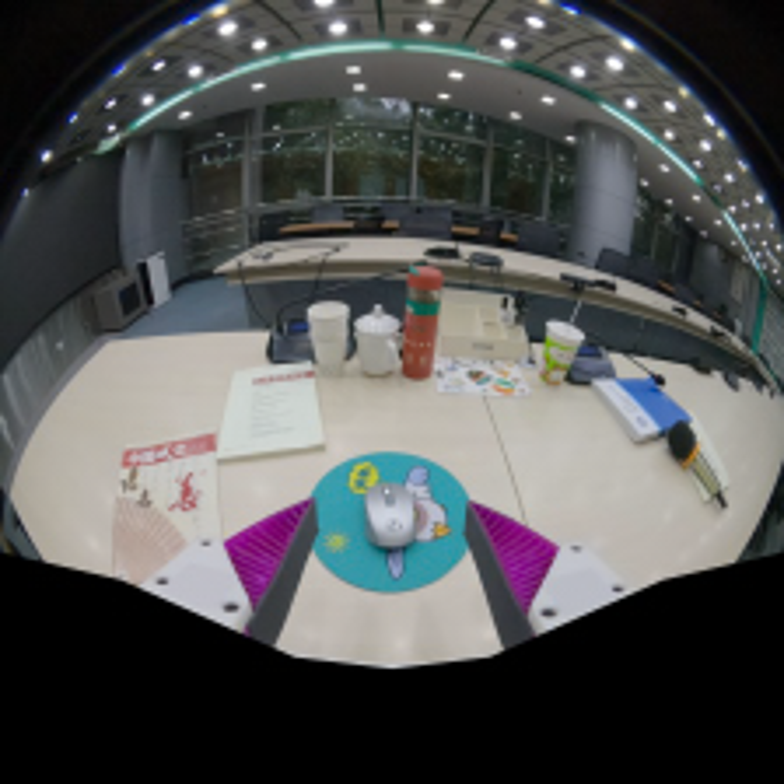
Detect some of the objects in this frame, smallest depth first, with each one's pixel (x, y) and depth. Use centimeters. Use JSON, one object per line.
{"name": "teal round mouse pad", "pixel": [341, 544], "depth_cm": 33.7}
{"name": "silver computer mouse", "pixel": [390, 505], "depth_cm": 35.2}
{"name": "red and white booklet", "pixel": [169, 495], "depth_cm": 35.2}
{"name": "paper notebook", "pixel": [267, 411], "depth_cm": 52.0}
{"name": "red thermos bottle", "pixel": [425, 285], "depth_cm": 52.6}
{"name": "paper notebook", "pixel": [642, 407], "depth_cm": 54.3}
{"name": "white paper cup", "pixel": [561, 337], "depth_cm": 55.8}
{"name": "white teapot", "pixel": [379, 337], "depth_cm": 57.3}
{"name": "white paper cup", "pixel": [330, 351], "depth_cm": 59.8}
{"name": "colorful sticker sheet", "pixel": [456, 376], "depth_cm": 65.3}
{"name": "beige storage box", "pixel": [470, 323], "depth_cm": 72.6}

